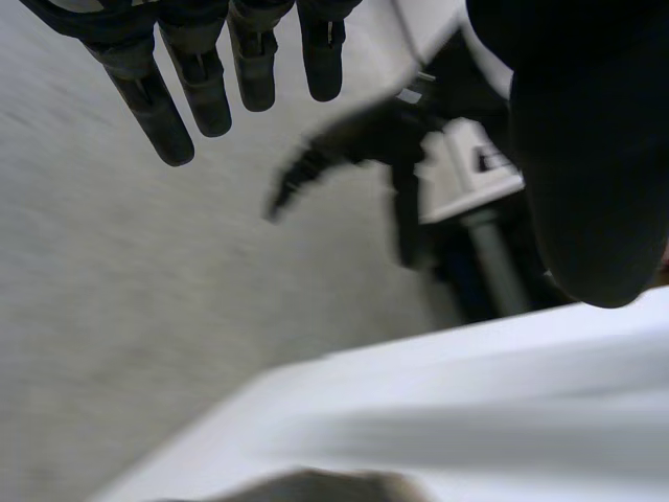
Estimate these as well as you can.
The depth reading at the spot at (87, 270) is 68 cm.
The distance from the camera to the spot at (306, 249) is 116 cm.
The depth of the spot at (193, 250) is 86 cm.
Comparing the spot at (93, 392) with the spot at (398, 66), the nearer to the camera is the spot at (93, 392).
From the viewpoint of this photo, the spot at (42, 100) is 70 cm away.
